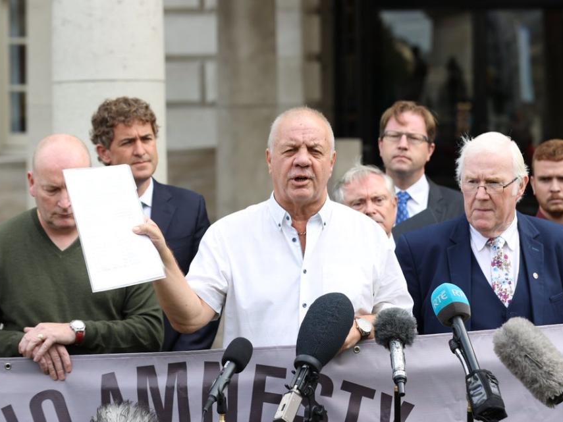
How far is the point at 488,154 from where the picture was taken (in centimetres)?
526

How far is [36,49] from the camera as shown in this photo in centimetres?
1136

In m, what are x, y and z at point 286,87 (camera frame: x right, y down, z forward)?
(0.06, -1.64, 14.78)

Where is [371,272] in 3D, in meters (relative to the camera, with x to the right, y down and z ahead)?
(0.40, 0.28, 4.97)

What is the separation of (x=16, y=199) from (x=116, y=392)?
484 inches

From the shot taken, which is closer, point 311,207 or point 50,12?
point 311,207

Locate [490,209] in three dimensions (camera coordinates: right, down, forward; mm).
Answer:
(988, -9, 5271)

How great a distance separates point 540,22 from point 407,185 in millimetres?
8675

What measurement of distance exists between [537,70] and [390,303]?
11115 millimetres

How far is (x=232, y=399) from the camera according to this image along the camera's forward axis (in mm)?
4901

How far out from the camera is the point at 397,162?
23.8 ft

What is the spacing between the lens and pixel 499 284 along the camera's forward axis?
5.32m

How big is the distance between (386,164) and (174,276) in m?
3.20

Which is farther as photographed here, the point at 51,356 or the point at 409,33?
the point at 409,33

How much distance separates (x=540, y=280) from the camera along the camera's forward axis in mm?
5280

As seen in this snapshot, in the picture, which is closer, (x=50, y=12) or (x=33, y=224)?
(x=33, y=224)

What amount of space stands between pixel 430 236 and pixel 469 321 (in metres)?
0.49

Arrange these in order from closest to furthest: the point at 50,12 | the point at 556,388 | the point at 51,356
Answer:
the point at 556,388, the point at 51,356, the point at 50,12

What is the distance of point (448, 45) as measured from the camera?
1501 centimetres

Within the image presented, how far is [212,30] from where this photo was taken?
1637 cm

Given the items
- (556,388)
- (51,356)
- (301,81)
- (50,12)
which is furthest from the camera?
(301,81)

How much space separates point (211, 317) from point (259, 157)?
9.68m

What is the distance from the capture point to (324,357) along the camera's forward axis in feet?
12.6
